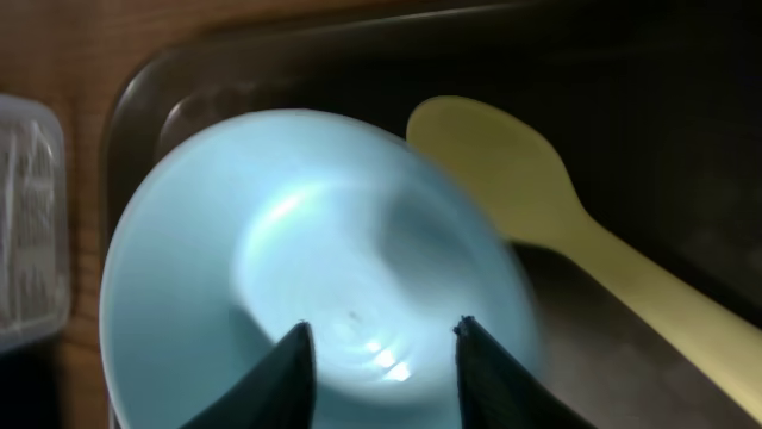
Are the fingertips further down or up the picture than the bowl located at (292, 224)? Down.
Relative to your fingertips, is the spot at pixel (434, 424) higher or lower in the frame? Lower.
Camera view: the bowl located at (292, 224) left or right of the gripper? Left.
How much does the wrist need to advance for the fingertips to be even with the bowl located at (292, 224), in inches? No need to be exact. 2 inches.
